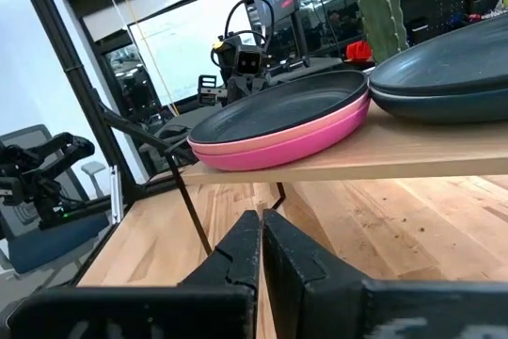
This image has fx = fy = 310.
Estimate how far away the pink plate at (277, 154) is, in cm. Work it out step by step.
Actual span ≈ 15.2 cm
Opposite edges: (208, 165), (361, 122)
Span in pixels = √((361 - 208)² + (165 - 122)²) = 159 px
Distance from the camera = focal length × actual span / span in pixels = 310 × 15.2 / 159 = 29.6 cm
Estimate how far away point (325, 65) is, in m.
1.082
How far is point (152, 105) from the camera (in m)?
3.698
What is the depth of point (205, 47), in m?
3.421
